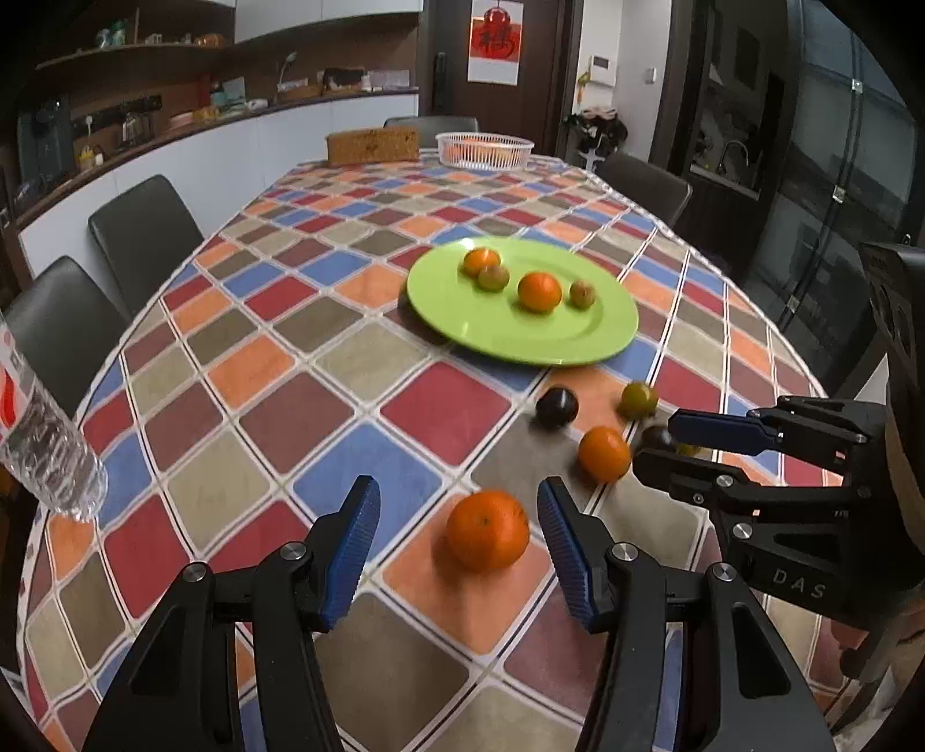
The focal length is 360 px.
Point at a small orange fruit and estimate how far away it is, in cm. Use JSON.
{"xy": [486, 529], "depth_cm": 15.2}
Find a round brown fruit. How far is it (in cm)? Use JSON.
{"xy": [492, 277], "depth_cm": 32.0}
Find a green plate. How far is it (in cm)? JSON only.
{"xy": [486, 322], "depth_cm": 29.8}
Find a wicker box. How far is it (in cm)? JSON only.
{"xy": [377, 144], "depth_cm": 76.5}
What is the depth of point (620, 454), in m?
0.190
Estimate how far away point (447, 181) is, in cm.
65.6
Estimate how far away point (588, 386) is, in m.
0.261
